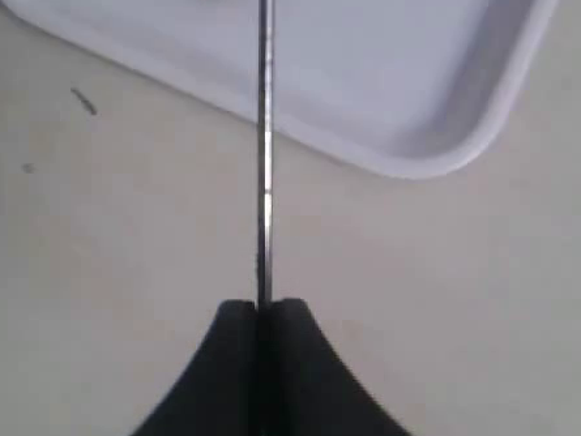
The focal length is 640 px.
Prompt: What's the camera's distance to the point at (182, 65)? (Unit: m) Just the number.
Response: 0.224

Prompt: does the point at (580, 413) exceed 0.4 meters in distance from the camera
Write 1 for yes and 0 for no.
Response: 0

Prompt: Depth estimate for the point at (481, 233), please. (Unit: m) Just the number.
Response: 0.208

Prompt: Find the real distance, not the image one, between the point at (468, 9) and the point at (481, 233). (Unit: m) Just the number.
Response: 0.075

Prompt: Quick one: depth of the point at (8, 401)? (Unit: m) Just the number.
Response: 0.217

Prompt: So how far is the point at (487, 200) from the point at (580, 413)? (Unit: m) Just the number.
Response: 0.067

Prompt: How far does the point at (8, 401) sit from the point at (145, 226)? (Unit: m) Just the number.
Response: 0.073

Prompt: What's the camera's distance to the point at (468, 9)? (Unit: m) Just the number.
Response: 0.216

